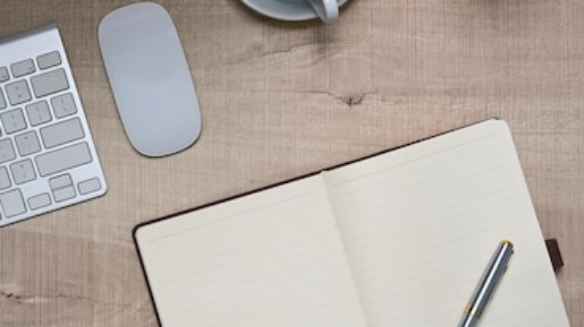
How wide do my fingers need to spread to hold the white computer mouse at (151,79)?

About 57 mm, judging by the image.

Determine the distance from the open notebook at (356,313) to the white computer mouse at (151,79).

roughly 228 mm

From the camera, how far is the white computer mouse at (151,79)?

The camera is 1061 mm from the white computer mouse at (151,79).

Need depth of the silver pen at (469,323) from the camera.

Estimated at 1062 mm.

length the white computer mouse at (151,79) please

Roughly 112 mm.

Tell me the distance between the camera and the open notebook at (356,313).

Depth: 1063 mm.

